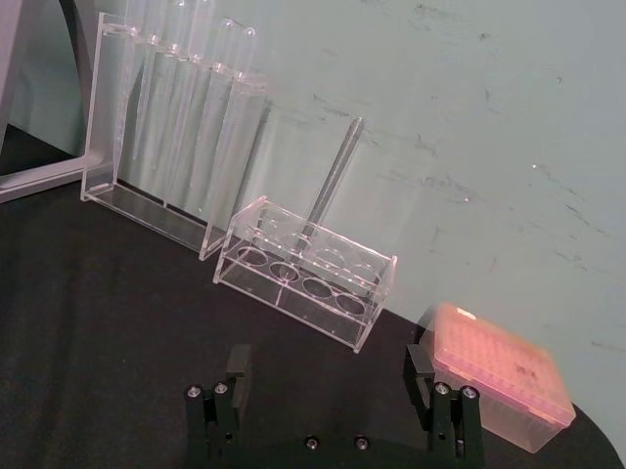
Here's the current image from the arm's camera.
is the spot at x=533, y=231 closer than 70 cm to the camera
yes

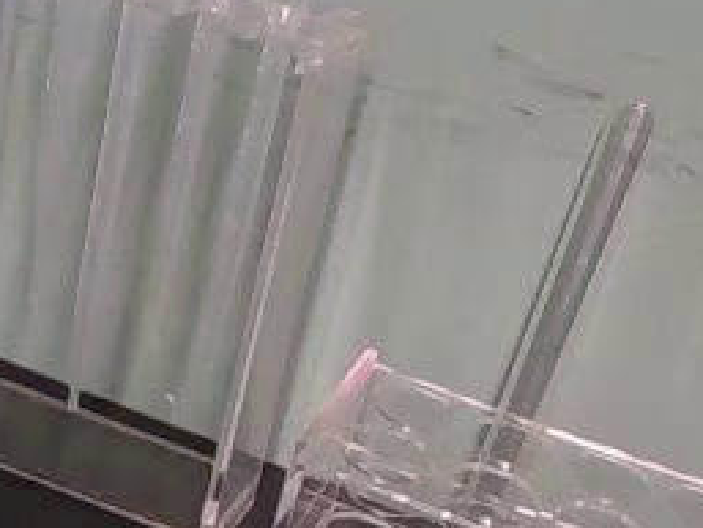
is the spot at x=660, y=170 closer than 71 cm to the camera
yes

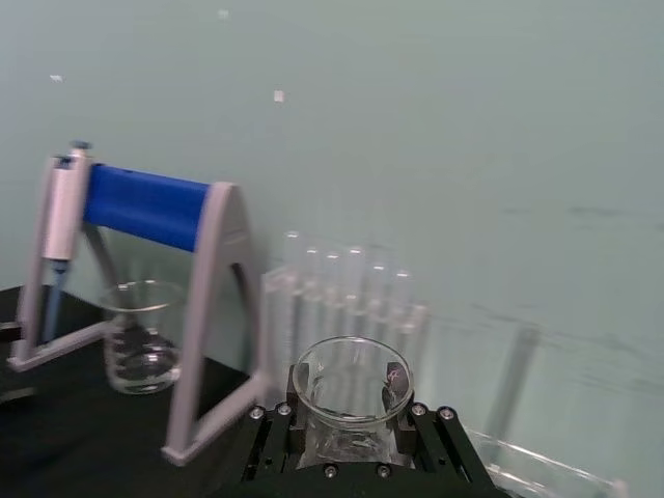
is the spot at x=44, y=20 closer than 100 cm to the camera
yes

